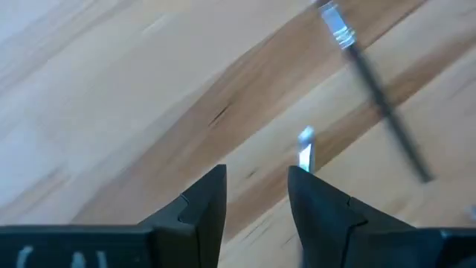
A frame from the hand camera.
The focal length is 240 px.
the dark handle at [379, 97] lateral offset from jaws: Right by 8 cm.
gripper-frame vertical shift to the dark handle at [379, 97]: Up by 3 cm.
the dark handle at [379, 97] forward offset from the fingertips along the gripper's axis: 5 cm.
